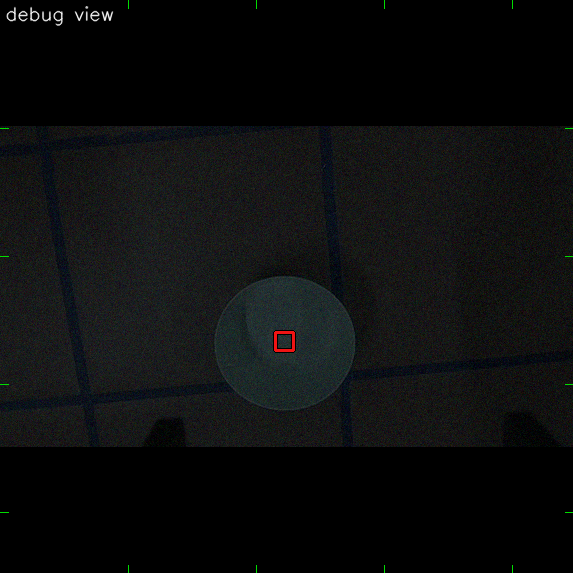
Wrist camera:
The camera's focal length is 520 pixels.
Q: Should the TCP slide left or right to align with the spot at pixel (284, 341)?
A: left
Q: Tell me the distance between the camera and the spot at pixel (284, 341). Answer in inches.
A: 19.0
